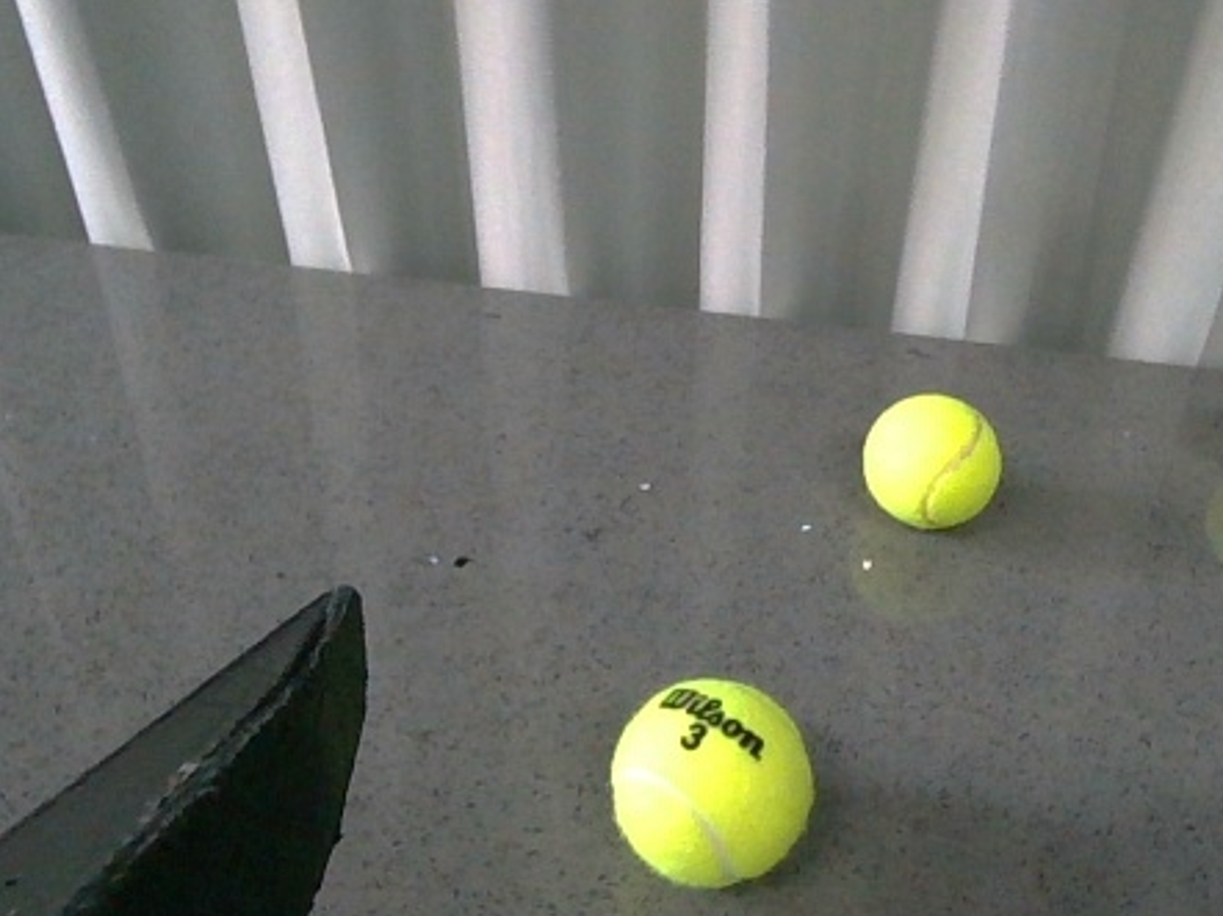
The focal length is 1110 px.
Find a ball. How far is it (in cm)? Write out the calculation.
Position in the image: (712, 773)
Endpoints: (712, 679), (712, 886)
Apparent size = 886 - 679 = 207 px
Actual size ≈ 6.7 cm
Distance from the camera = focal length × actual size / apparent size = 1110 × 6.7 / 207 = 35.9 cm
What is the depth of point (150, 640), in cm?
47.0
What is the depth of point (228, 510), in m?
0.550
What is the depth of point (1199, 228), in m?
0.667
